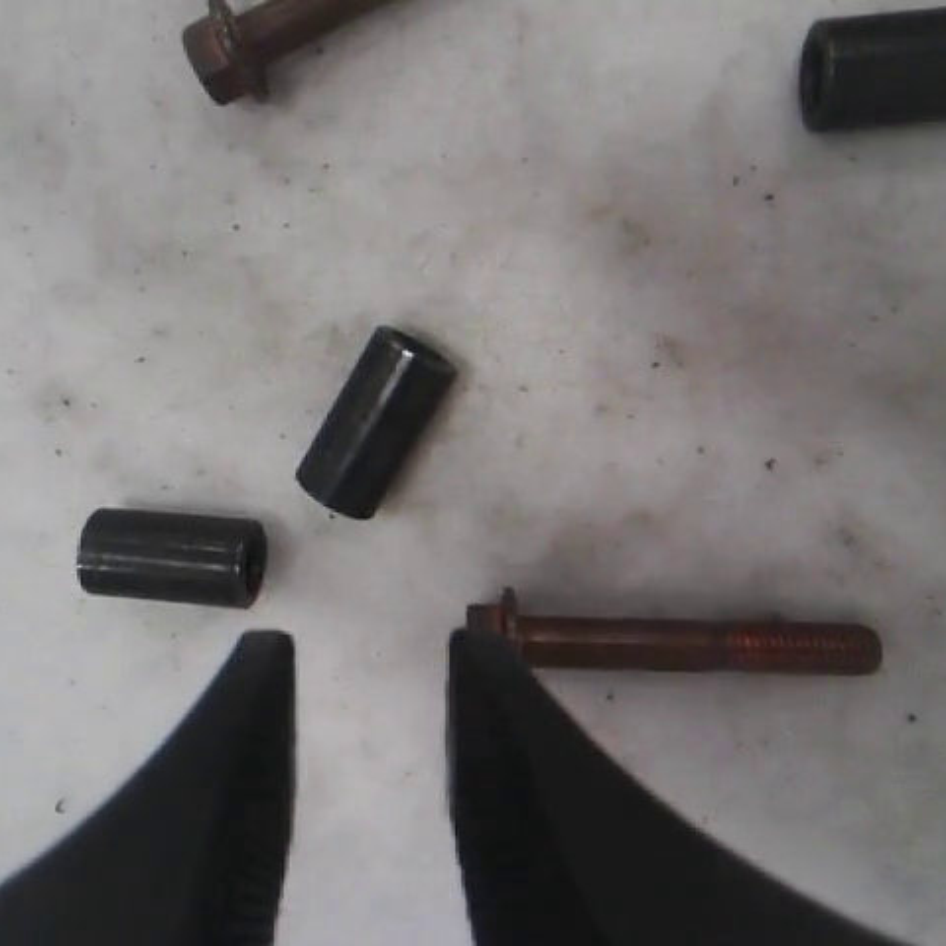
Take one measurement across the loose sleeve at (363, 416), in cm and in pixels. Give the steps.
True size ≈ 1.7 cm
Edges: (336, 401), (414, 446)
Size in the image = √((414 − 336)² + (446 − 401)²) = 90 px
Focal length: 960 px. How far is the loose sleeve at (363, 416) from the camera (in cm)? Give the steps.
Depth = focal length × true size / size in the image = 960 × 1.7 / 90 = 18.1 cm
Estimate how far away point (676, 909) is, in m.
0.063
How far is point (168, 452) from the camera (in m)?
0.199
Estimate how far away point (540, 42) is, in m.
0.173
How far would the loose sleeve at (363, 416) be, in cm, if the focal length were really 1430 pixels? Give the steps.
Depth = focal length × true size / size in the image = 1430 × 1.7 / 90 = 27.0 cm
